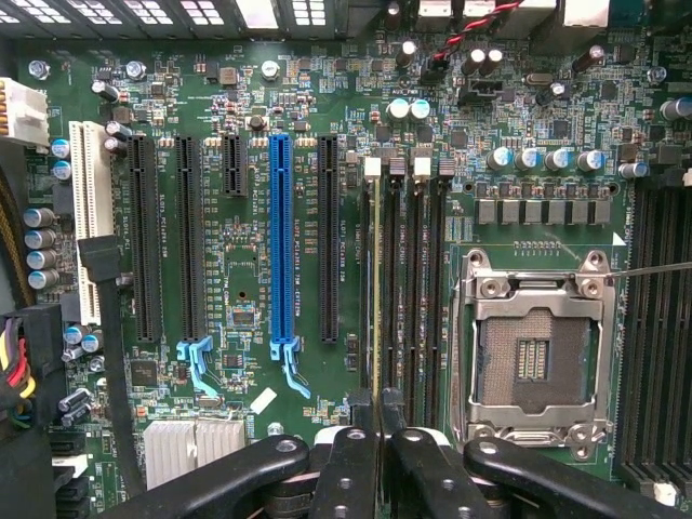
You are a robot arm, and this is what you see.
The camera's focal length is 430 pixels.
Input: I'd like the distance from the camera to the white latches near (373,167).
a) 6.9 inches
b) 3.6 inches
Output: a
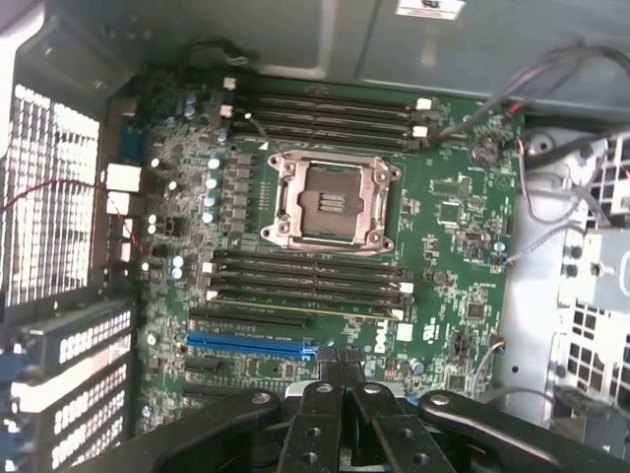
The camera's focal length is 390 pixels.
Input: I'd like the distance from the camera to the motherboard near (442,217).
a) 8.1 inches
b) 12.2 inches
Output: b
